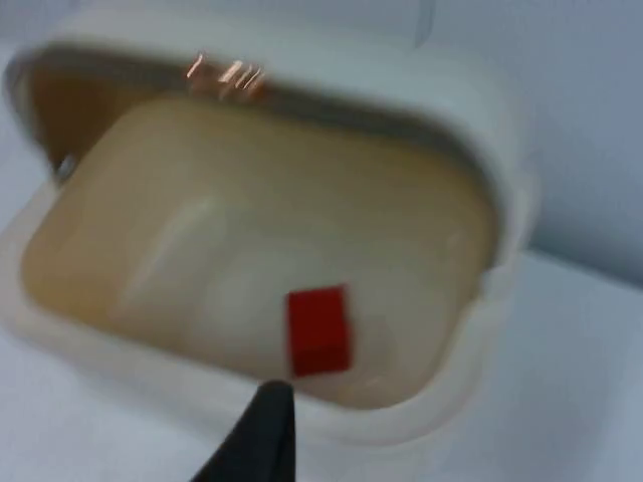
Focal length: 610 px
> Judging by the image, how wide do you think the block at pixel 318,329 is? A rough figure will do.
50 millimeters
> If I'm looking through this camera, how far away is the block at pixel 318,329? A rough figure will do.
495 millimeters
